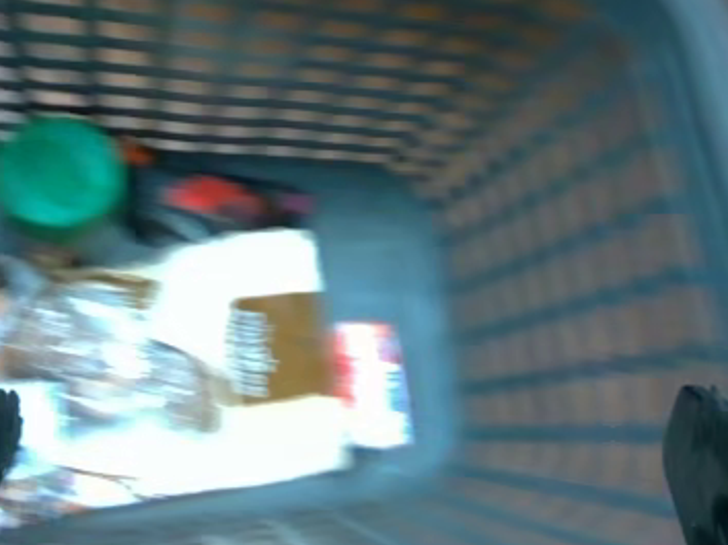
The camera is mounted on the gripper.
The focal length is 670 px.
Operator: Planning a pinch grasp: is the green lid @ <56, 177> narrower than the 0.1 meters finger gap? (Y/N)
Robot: Y.
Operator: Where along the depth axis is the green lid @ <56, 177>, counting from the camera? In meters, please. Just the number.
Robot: 0.359
